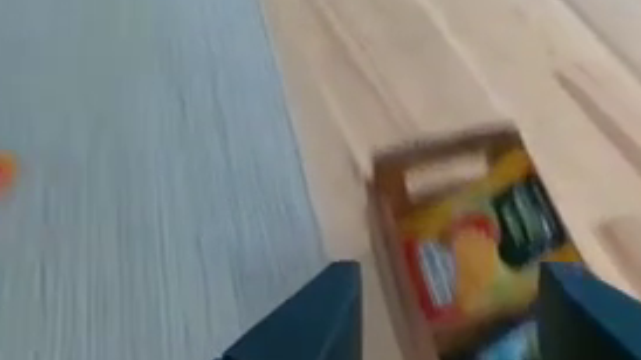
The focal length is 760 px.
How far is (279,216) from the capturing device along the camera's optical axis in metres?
0.40

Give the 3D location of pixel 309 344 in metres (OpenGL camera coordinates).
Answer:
(-0.001, -0.017, -0.078)

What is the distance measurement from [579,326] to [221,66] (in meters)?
0.42

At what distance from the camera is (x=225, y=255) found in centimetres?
39.0

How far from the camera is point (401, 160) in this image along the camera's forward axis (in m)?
0.34

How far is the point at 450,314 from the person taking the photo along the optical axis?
0.31 metres

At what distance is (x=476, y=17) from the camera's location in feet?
1.64

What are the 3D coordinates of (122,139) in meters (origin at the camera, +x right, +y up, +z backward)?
(-0.113, 0.024, -0.455)

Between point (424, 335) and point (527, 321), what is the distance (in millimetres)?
41

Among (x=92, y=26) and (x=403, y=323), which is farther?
(x=92, y=26)

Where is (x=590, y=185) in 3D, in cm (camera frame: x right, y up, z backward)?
(14.5, -0.3, -39.5)

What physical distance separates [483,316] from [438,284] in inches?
1.18

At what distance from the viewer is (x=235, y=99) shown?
0.47m

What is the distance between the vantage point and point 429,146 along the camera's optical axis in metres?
0.34

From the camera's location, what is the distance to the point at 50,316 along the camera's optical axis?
0.38 metres

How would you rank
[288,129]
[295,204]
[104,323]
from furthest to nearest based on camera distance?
[288,129] > [295,204] > [104,323]

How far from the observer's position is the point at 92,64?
505mm

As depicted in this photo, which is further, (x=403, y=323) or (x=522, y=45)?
(x=522, y=45)

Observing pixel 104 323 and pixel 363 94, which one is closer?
pixel 104 323

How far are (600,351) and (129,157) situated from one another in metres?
0.39

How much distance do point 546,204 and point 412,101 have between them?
15.1 centimetres

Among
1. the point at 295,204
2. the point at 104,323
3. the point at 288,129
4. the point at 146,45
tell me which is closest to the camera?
the point at 104,323

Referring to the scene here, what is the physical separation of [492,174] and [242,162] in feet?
0.50
